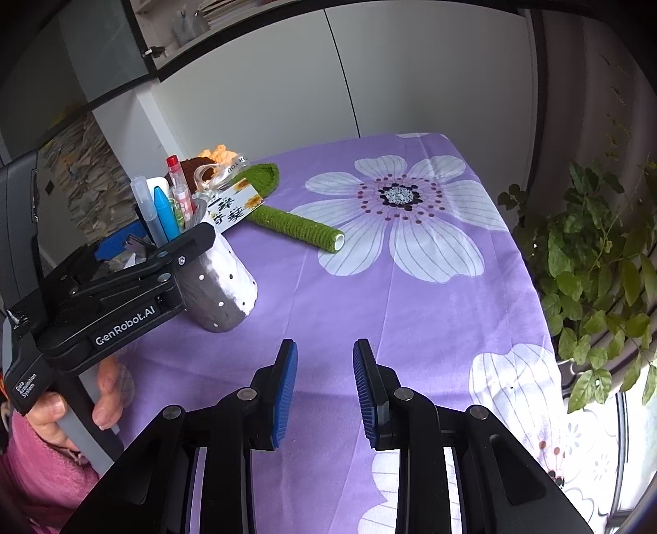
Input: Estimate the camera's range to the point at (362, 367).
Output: Somewhere near 3.7 inches.
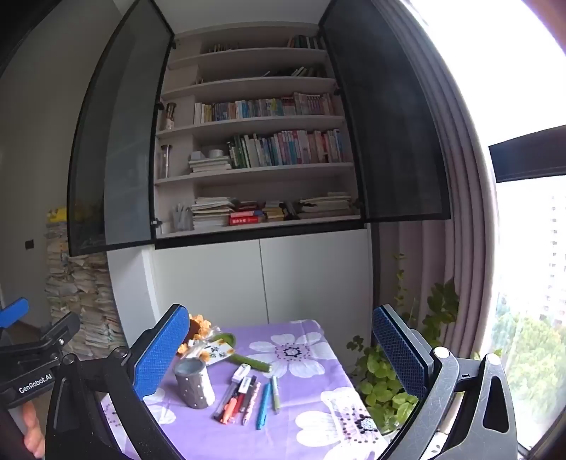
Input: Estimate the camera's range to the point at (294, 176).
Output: Somewhere near 45.5 inches.
